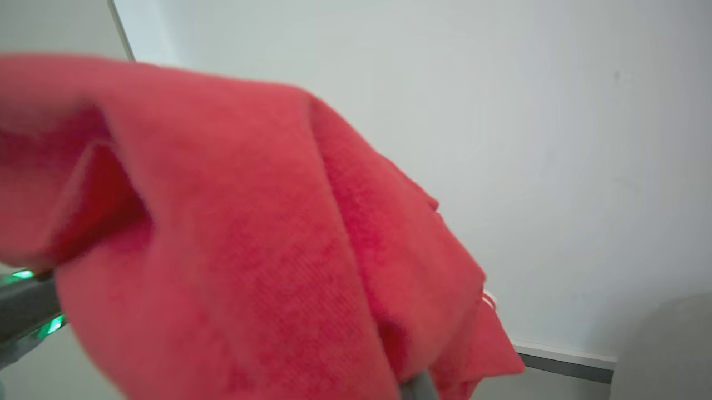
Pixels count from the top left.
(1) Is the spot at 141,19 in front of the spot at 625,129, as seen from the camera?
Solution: Nope
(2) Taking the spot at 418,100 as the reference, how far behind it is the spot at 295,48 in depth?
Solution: Roughly 9.5 centimetres
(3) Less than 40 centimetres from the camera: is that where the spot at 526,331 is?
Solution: Nope
